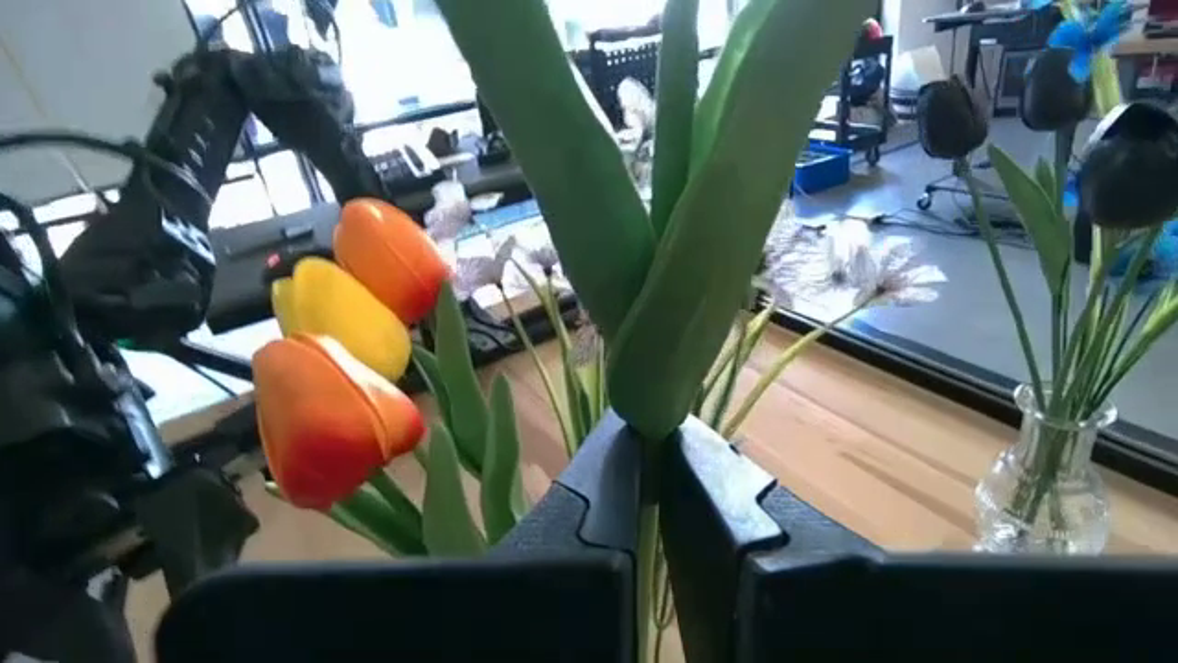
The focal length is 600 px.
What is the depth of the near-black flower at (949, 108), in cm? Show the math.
Physical span ≈ 4.3 cm
Opposite edges: (944, 81), (959, 157)
Apparent span = √((959 − 944)² + (157 − 81)²) = 77 px
Depth = focal length × physical span / apparent span = 600 × 4.3 / 77 = 33.5 cm
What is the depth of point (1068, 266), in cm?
34.7
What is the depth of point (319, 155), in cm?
53.0
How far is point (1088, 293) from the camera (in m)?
0.338
